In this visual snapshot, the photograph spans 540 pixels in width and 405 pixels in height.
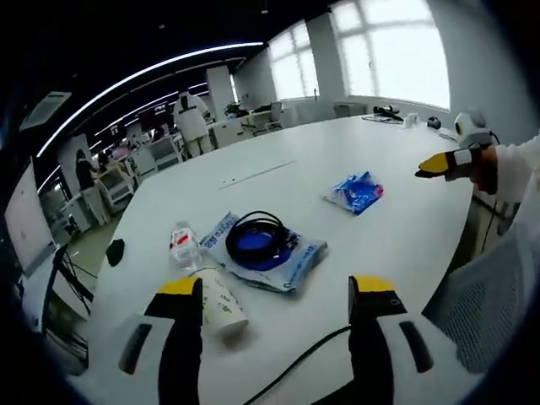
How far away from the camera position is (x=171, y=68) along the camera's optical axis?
3.208 m

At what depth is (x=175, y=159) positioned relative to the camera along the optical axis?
2.329 metres

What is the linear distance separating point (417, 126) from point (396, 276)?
138.3 cm

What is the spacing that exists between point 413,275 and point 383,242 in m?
0.084

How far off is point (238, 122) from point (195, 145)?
1.042m

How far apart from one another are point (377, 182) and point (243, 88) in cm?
676.1

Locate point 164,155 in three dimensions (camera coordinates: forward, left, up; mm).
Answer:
(2256, 1672, 686)

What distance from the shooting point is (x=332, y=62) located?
2271mm

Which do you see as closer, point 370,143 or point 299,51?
point 370,143

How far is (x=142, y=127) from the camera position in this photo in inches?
89.89

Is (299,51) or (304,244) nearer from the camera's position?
(304,244)

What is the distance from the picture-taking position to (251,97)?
17.751 ft

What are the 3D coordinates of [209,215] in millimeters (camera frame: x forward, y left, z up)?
(434, 169, -37)

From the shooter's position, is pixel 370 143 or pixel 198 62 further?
pixel 198 62

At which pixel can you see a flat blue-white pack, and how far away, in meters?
[297, 263], 0.257 meters

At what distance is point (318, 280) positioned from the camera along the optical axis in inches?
9.39

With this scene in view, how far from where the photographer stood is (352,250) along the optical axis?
270mm

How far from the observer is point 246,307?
21.8cm
